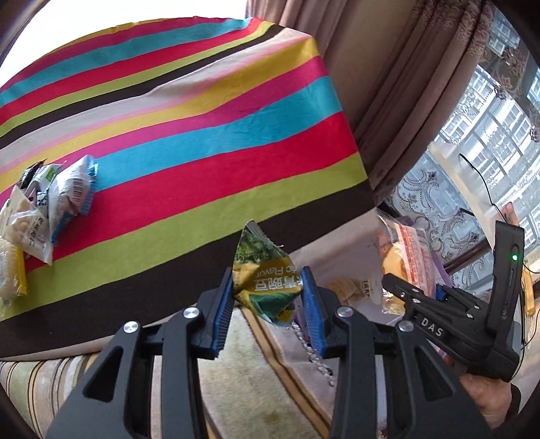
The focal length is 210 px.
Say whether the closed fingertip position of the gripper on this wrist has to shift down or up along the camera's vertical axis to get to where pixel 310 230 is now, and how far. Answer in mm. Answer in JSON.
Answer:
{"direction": "up", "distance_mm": 26}

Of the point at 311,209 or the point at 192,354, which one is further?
the point at 311,209

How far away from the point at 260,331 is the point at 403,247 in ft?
0.53

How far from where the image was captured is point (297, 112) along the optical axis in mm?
293

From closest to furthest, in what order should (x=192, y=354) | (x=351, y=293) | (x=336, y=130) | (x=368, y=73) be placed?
(x=192, y=354) < (x=336, y=130) < (x=351, y=293) < (x=368, y=73)

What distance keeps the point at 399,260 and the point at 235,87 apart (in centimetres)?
34.5

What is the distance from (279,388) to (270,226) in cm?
15.4

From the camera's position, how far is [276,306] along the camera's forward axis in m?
0.11

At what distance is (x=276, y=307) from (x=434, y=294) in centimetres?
19.0

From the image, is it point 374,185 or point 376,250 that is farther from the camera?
point 374,185

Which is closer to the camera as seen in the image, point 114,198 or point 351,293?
point 114,198

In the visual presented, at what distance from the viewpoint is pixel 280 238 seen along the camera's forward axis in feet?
0.69

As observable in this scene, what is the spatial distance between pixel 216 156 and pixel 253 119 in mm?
101

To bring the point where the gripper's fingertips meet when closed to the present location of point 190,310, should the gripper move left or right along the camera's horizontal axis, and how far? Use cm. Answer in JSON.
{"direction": "left", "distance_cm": 3.3}

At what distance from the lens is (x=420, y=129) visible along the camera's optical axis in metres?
0.54

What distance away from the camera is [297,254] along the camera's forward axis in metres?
0.21

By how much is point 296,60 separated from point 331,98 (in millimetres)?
98

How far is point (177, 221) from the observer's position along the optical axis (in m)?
0.19

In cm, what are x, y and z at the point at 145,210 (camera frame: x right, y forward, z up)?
(-12.7, 18.7, 1.2)

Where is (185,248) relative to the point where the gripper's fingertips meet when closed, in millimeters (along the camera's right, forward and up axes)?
(-77, 50, 11)

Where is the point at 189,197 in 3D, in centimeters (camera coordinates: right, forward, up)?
(-8.5, 21.0, 2.7)

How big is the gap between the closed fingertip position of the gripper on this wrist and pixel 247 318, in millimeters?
55

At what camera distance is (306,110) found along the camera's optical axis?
28.9cm

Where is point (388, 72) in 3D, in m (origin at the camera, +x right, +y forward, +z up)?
(0.464, 0.552, 0.585)

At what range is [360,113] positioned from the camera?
0.75m

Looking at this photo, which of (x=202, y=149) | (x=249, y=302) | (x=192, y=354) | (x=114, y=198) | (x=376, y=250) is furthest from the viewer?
(x=376, y=250)

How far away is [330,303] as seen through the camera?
0.09m
